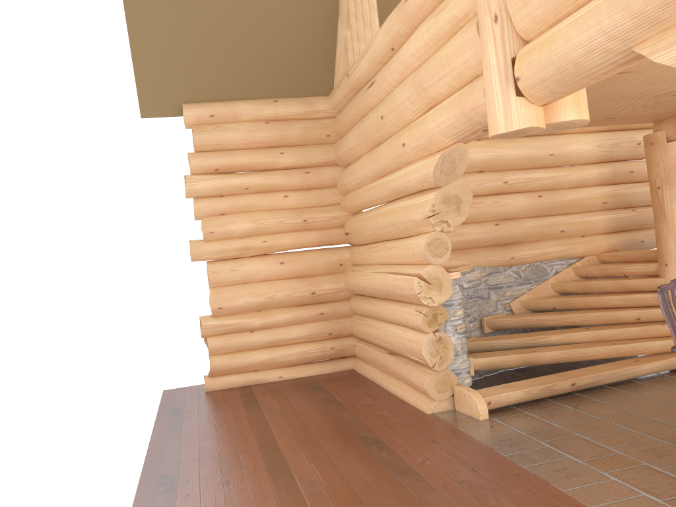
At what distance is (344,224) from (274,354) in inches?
91.3

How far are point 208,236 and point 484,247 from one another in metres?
4.05

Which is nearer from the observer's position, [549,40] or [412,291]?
[549,40]

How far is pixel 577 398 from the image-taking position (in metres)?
6.38

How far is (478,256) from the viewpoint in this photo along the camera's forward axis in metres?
7.95

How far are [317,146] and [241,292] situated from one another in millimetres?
2599

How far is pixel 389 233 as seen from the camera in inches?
293

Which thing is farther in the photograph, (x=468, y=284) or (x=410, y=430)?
(x=468, y=284)

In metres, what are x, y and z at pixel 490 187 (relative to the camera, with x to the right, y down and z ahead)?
(2.08, -0.90, 7.96)

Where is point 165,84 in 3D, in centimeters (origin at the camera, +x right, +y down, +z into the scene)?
(-255, -249, 864)

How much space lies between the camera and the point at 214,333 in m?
8.93

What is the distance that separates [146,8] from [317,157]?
10.4 feet

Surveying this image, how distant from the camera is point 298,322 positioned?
363 inches

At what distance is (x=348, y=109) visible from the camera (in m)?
8.43

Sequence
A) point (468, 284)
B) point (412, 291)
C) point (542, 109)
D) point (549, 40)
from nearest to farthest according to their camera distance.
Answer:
point (549, 40) → point (542, 109) → point (412, 291) → point (468, 284)

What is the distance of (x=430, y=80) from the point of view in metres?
5.56

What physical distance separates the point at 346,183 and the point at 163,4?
3.53 m

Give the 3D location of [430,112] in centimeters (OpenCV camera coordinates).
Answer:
(90, -137, 571)

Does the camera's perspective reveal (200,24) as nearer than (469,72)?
No

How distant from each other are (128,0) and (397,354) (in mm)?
5917

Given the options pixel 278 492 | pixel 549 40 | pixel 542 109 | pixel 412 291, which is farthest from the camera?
pixel 412 291

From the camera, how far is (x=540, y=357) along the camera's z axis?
22.4 ft

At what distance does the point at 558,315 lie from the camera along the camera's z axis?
755cm
